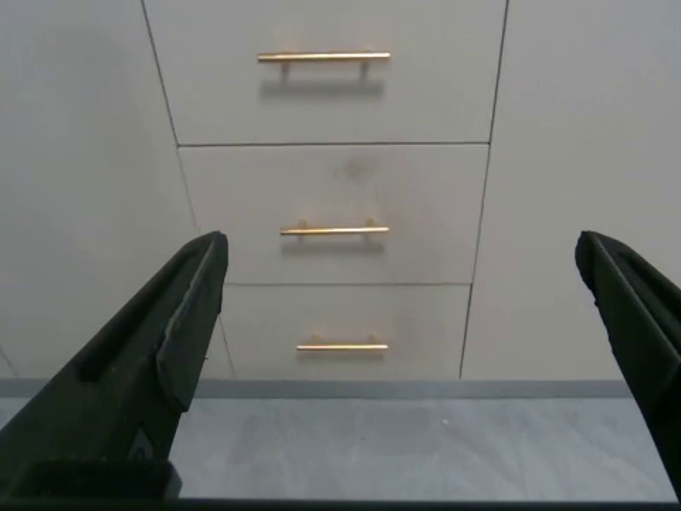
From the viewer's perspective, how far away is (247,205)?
0.649 meters

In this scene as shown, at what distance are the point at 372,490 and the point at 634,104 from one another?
672 millimetres

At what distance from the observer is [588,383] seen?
826 millimetres

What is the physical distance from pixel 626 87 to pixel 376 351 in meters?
0.532

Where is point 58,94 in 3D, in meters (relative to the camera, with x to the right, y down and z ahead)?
(-0.341, -0.196, 0.579)

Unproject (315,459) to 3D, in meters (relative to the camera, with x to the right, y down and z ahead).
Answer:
(-0.041, 0.345, 0.785)

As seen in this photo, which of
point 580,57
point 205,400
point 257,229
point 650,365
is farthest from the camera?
point 205,400

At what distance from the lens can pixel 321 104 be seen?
0.557 m

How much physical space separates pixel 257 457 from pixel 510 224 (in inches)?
22.08

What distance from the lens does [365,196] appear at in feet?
2.067

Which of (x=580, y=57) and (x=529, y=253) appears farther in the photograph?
(x=529, y=253)

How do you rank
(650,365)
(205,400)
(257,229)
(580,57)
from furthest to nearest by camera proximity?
(205,400) → (257,229) → (580,57) → (650,365)

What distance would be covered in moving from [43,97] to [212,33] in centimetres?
23.5

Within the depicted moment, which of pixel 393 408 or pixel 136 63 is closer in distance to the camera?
pixel 136 63

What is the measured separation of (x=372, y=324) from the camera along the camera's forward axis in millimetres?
774

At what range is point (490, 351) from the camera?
0.806 metres

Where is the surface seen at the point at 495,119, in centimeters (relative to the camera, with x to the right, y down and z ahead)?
(19.2, -16.8, 55.9)

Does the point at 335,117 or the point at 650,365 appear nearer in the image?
the point at 650,365

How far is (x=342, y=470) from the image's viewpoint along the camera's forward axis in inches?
30.24

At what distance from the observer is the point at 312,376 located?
87.5cm

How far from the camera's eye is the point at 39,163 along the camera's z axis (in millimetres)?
641

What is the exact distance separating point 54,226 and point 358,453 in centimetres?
59.6

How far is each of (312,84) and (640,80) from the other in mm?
388
